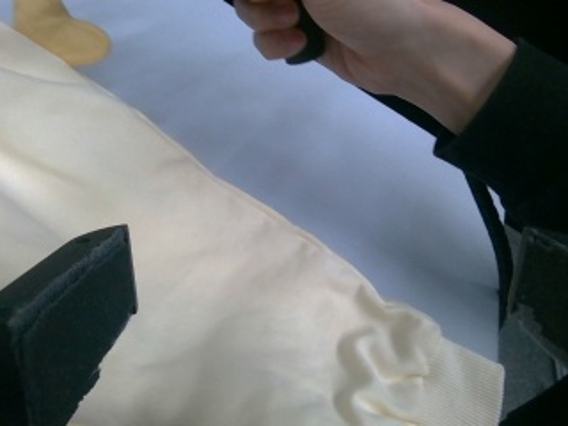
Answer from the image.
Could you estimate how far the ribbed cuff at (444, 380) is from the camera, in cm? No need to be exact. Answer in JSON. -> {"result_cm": 18}
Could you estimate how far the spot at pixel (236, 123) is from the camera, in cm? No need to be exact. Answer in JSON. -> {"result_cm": 30}
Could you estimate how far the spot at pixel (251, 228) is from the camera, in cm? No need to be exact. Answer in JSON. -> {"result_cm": 22}
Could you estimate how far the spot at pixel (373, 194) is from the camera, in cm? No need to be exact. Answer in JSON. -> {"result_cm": 32}
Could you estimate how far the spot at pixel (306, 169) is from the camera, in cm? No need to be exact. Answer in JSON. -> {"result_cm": 30}
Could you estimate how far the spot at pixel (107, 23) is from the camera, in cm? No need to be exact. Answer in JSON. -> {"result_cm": 31}
